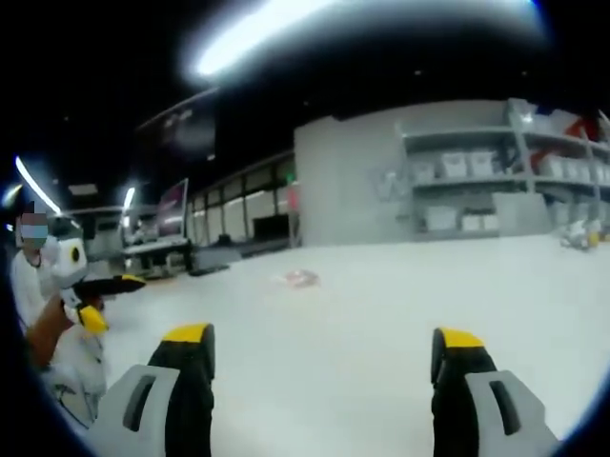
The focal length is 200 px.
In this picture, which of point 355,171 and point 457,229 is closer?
point 457,229

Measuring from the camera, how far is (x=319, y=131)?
324.1cm

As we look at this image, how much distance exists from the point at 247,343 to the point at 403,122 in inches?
131.46

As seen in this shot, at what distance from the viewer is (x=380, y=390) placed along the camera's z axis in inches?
4.64

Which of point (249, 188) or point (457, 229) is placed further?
point (249, 188)

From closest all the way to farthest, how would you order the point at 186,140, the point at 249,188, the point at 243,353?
the point at 243,353
the point at 186,140
the point at 249,188

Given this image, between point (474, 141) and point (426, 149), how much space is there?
2.356 ft

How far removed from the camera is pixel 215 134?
0.661 meters

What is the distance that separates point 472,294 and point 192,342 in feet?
1.206

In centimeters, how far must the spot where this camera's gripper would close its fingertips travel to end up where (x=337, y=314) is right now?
17.0

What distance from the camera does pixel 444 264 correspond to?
1.594 ft

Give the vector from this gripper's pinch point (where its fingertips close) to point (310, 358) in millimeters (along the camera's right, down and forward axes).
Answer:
(-19, 69, 51)

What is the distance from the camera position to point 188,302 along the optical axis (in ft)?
1.160

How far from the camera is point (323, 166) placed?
3240 millimetres

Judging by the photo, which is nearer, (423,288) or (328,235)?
(423,288)

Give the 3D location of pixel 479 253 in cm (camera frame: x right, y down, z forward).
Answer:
(54.3, 6.1, 51.7)

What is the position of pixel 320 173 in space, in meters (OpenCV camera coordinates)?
(0.049, -1.035, 3.272)

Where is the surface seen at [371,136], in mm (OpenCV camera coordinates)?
(844, -1569, 2851)

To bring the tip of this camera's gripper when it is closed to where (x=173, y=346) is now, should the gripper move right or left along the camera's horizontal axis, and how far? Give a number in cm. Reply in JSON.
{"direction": "left", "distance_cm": 8.2}

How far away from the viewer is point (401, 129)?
260.0 centimetres

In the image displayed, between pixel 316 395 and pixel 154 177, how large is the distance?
3.278 feet

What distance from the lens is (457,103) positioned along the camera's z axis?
2080mm

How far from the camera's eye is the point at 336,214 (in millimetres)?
3160

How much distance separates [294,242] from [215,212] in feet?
9.074

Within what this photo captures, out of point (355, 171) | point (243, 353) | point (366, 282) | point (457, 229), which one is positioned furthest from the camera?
point (355, 171)

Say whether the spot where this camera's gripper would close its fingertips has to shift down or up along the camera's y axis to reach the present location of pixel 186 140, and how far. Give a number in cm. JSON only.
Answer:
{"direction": "up", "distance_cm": 45.1}

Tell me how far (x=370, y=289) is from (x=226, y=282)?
15.79 inches
